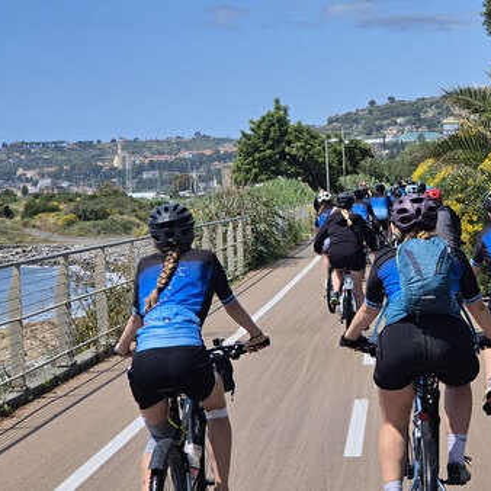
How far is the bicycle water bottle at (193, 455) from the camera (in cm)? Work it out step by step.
Opposite edges: (188, 441), (199, 470)
Real size ≈ 17.2 cm
Size in the image = √((199 − 188)² + (470 − 441)²) = 31 px
Focal length ≈ 830 px
Depth = focal length × real size / size in the image = 830 × 17.2 / 31 = 460.5 cm
